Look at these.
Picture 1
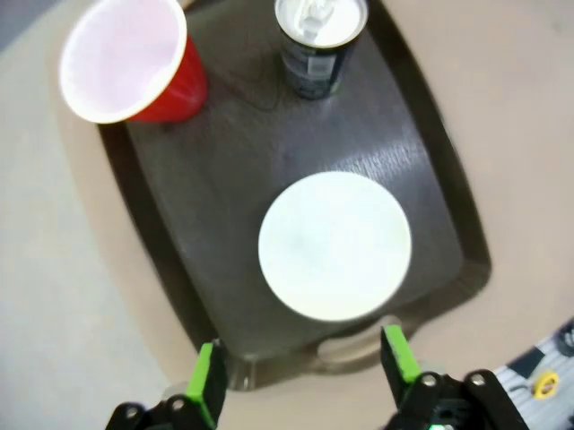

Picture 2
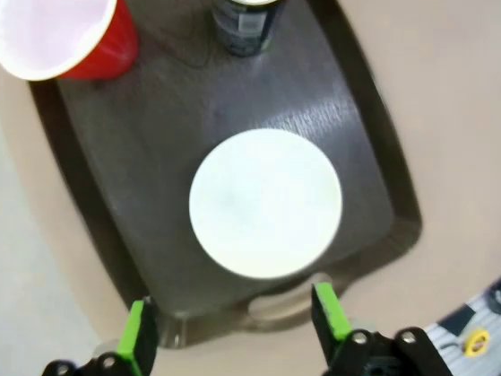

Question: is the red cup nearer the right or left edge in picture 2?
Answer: left

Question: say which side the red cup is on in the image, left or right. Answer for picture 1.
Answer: left

